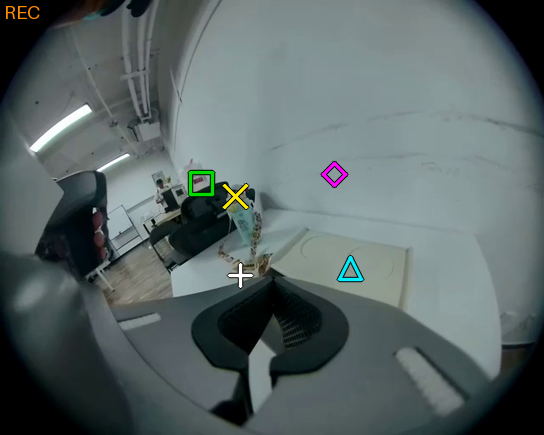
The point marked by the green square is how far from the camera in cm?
147 cm
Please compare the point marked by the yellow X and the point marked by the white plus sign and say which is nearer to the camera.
the point marked by the white plus sign
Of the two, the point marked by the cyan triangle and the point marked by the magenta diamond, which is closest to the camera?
the point marked by the cyan triangle
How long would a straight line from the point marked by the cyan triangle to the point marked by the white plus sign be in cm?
27 cm
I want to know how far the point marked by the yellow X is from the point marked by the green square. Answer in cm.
137 cm
